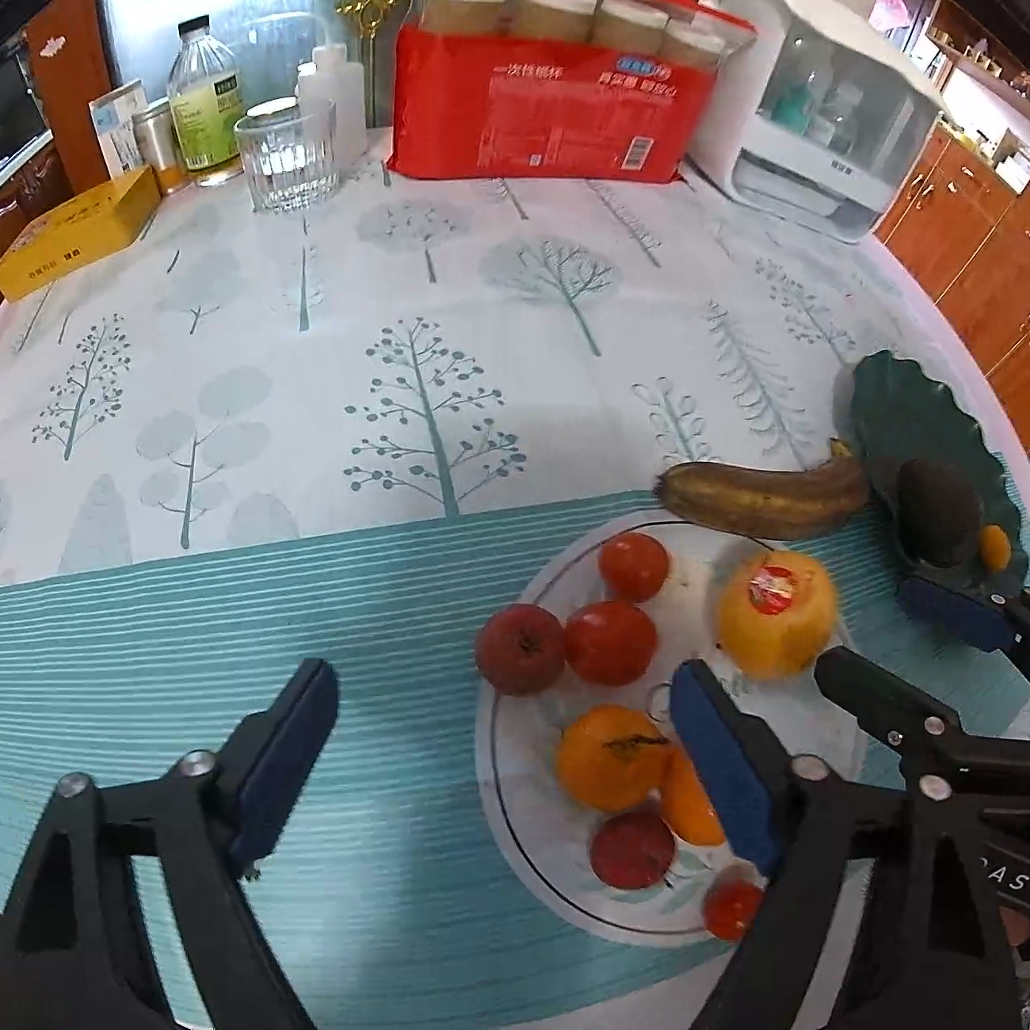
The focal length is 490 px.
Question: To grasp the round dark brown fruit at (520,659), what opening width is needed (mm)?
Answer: 32 mm

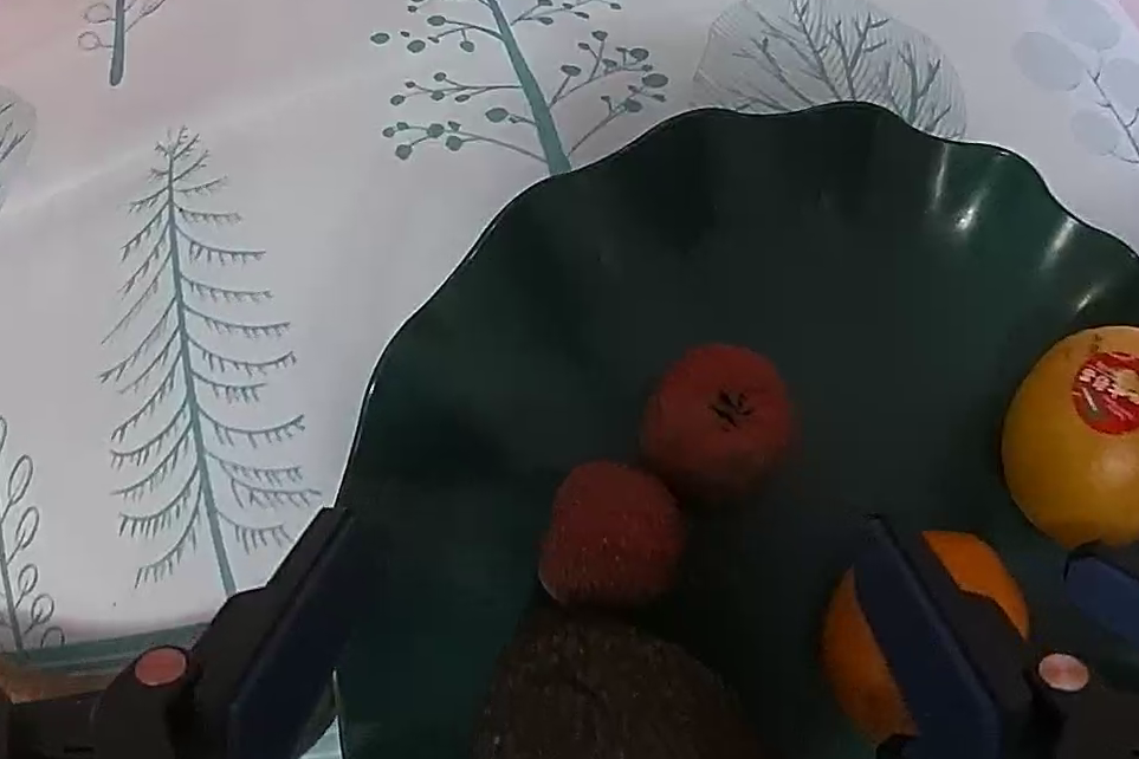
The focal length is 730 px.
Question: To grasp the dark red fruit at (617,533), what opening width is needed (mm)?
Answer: 26 mm

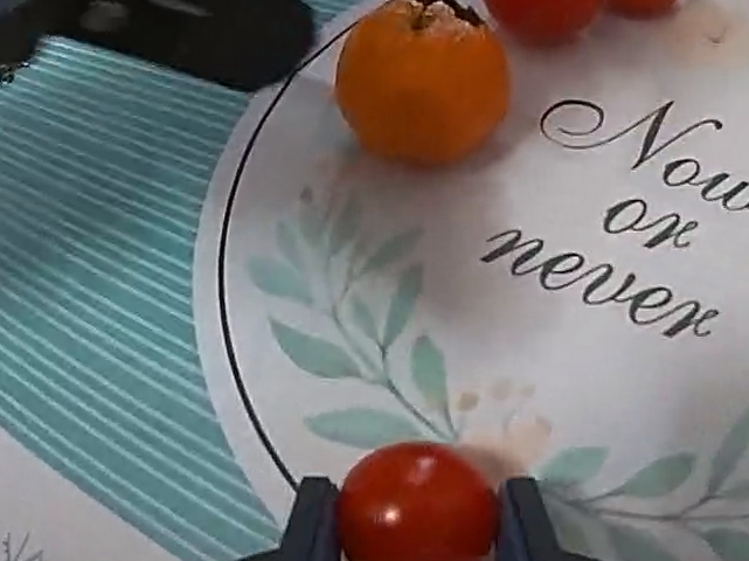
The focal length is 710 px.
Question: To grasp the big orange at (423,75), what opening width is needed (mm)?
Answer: 38 mm

